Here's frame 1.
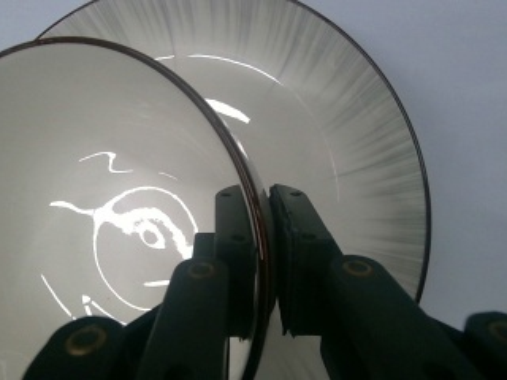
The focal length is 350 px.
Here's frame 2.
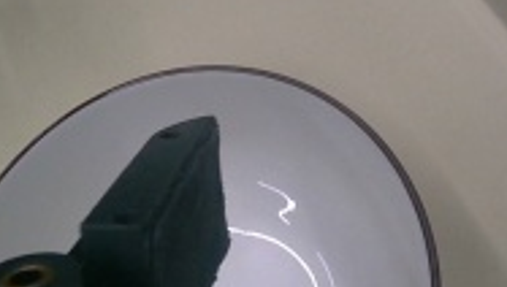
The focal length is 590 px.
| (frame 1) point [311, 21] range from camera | 13.2 cm |
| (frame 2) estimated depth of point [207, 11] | 24.6 cm |
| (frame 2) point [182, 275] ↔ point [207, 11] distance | 18.1 cm |
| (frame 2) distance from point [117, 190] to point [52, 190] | 9.2 cm |
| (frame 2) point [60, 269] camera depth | 7.1 cm |
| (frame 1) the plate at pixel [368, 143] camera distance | 13.8 cm |
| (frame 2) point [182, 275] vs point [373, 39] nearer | point [182, 275] |
